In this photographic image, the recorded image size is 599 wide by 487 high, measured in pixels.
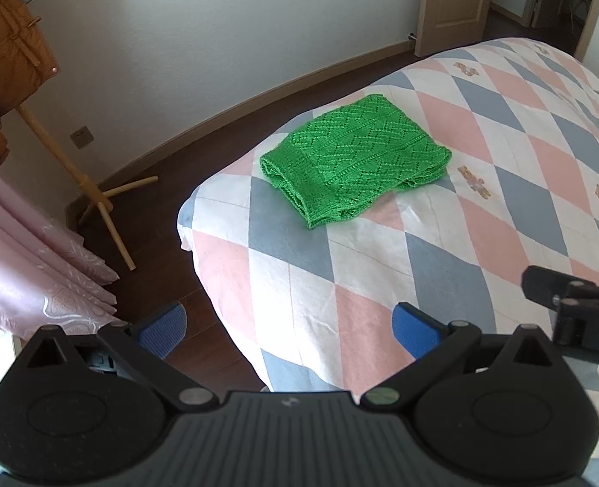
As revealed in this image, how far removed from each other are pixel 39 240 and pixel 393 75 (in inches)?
39.06

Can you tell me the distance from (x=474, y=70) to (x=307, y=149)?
1.809 ft

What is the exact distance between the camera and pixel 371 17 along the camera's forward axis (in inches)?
53.42

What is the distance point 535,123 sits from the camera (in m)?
0.54

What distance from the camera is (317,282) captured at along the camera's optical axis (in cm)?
42.0

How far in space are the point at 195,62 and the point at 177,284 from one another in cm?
88.2

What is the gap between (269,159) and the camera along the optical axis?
494mm

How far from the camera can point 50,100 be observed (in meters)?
0.83

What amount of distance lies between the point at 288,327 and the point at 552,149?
65.4 centimetres

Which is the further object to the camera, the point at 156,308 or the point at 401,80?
the point at 156,308

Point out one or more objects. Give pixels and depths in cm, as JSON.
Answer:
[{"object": "bed", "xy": [488, 228], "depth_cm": 46.8}]

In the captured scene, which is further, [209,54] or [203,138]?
[203,138]

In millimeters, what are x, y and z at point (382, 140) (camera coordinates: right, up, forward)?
(136, 166, 491)

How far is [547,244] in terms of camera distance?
0.45 meters

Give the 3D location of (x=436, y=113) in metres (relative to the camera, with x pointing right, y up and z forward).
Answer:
(0.291, 0.269, 0.585)

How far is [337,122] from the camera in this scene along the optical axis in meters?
0.51

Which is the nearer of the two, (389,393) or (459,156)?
(389,393)

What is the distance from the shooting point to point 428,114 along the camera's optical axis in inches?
23.04
